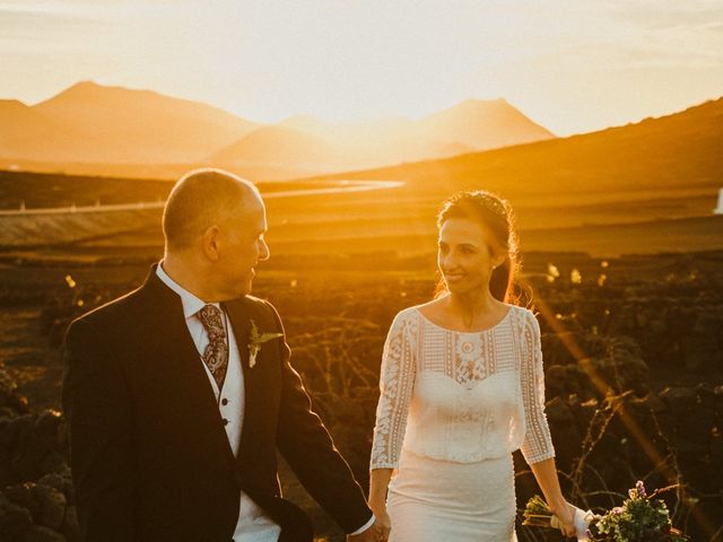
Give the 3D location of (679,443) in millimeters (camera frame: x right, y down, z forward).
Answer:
(2799, 1516, 8031)

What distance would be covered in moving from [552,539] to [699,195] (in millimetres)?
41030

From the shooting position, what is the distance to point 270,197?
204 ft

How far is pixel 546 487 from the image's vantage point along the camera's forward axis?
3.92 meters

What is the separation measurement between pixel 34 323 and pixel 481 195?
20.1 metres

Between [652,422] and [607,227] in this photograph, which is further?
[607,227]

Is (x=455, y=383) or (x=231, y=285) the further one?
(x=455, y=383)

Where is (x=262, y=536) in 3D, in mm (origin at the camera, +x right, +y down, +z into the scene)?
(-322, 867, 2975)

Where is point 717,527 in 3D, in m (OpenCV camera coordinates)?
(2.68, 1.94, 6.87)

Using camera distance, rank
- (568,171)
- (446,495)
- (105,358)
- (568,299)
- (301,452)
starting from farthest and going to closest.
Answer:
(568,171) → (568,299) → (446,495) → (301,452) → (105,358)

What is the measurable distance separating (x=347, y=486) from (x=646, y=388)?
7.22m

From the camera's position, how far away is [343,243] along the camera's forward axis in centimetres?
3809

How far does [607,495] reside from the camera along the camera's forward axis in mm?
7340

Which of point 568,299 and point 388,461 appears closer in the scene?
point 388,461

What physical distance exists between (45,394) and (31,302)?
12444mm

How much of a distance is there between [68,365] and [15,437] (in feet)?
20.2

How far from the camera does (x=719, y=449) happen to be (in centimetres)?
787

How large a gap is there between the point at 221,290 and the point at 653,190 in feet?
161

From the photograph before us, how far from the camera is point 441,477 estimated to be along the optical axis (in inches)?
151

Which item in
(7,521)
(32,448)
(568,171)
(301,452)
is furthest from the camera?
(568,171)

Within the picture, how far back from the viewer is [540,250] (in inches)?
1284

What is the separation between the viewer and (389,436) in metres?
3.88

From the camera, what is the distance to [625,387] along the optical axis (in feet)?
32.5
